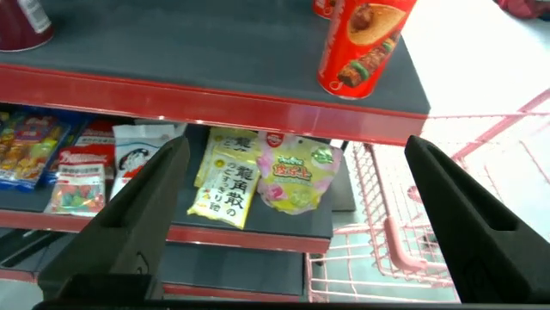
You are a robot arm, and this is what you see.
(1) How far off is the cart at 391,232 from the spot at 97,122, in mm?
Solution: Estimated: 747 millimeters.
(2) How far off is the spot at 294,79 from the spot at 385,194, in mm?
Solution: Estimated: 273 millimeters.
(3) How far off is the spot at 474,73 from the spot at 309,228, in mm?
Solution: Estimated: 2136 millimeters.
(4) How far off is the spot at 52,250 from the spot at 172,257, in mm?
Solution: Estimated: 393 millimeters.
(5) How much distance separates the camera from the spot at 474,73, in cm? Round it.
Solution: Maybe 206 centimeters.
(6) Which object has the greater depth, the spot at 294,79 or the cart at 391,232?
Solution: I'd go with the cart at 391,232.
